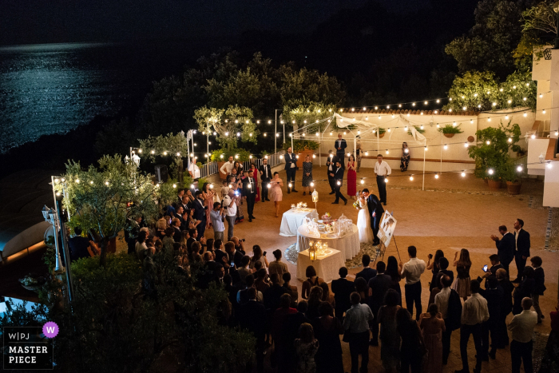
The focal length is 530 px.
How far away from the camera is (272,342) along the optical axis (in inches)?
256

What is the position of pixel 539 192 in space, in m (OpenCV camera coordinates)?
(6.86, 0.17, 14.01)

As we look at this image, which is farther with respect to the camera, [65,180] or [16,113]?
[16,113]

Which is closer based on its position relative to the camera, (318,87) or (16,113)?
(318,87)

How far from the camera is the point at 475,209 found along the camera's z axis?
42.0ft

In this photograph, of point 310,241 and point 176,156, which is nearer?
point 310,241

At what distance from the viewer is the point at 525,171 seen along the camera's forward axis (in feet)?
49.8

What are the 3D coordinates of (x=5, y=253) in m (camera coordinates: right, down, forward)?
(-5.32, 1.30, 10.31)

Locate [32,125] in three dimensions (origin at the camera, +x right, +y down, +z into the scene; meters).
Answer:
(-25.20, -6.19, 54.09)

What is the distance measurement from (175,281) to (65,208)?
3.86 meters

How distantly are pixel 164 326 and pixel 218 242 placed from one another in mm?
3096

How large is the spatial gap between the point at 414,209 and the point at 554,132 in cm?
360

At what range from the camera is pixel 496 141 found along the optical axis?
14.7 m

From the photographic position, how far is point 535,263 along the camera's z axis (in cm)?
689

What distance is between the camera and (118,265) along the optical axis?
7941 mm

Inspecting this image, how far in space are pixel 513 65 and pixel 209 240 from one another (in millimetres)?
14740

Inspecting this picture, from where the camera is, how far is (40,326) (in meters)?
4.47

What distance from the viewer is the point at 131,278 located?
242 inches

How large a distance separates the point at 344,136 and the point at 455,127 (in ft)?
12.2

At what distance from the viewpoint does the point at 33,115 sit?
2312 inches

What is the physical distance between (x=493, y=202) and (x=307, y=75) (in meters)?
10.4

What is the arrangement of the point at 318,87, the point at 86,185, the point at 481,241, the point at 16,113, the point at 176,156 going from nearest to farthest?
the point at 86,185 → the point at 481,241 → the point at 176,156 → the point at 318,87 → the point at 16,113

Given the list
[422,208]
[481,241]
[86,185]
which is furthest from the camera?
[422,208]
